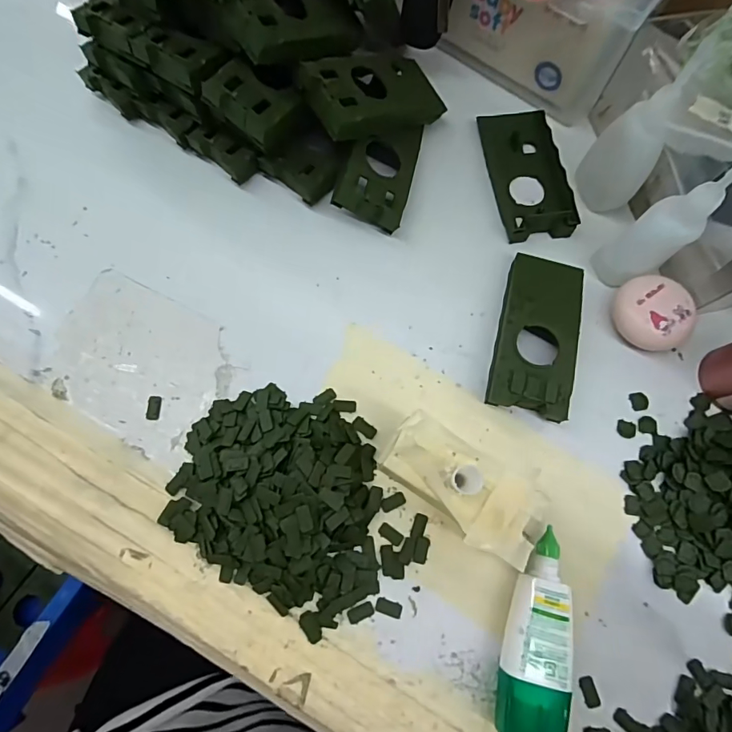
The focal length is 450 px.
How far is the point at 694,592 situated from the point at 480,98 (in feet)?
1.167

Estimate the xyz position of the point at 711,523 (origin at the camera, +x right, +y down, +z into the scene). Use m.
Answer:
(0.197, 0.090, 0.256)

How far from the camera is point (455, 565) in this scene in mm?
252

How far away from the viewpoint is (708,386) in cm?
28.2

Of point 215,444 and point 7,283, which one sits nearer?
point 215,444

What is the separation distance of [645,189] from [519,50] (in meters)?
0.135

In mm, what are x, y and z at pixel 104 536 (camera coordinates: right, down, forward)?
(-143, 93, 247)

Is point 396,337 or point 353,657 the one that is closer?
point 353,657

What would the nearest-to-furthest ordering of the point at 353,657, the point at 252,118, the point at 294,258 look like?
the point at 353,657
the point at 252,118
the point at 294,258

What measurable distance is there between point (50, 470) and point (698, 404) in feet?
1.271

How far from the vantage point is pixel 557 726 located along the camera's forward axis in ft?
0.700

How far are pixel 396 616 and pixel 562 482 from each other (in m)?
0.122

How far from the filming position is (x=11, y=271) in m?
0.294

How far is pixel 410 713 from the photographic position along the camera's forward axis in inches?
9.10

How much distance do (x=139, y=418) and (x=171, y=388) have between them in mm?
25

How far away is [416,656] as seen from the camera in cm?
23.9

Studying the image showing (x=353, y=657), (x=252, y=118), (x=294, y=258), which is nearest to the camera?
(x=353, y=657)

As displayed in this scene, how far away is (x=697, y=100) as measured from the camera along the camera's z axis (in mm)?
240

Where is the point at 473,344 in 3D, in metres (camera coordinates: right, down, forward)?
(0.070, -0.014, 0.290)

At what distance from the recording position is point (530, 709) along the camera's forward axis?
21.5 centimetres

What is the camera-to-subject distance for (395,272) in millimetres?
302

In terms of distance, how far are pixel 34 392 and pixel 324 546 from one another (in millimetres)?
197
